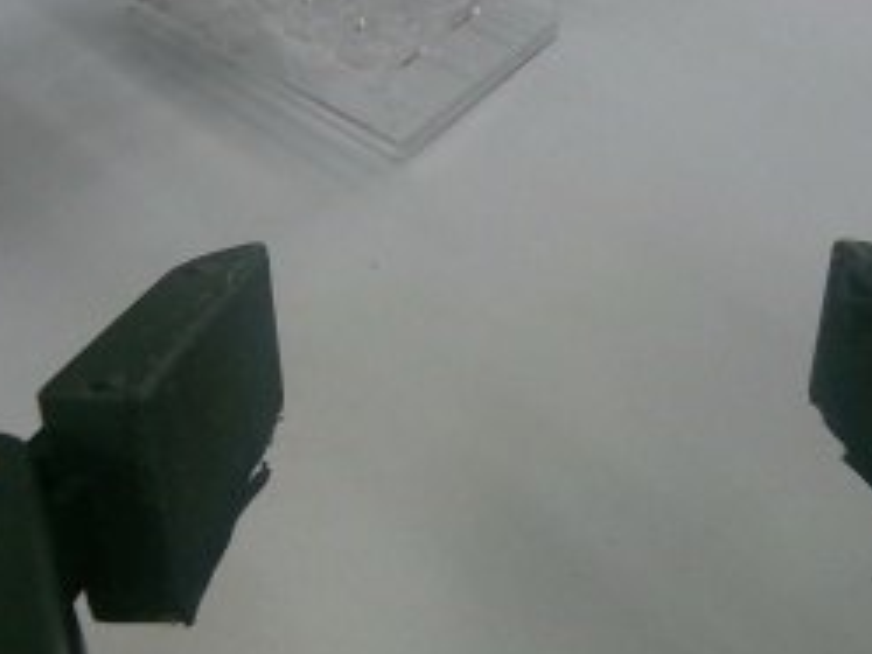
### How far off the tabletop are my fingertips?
Roughly 6.8 centimetres.

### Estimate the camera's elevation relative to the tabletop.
Roughly 16.3 centimetres.

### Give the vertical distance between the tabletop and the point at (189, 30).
Roughly 0.0 centimetres.

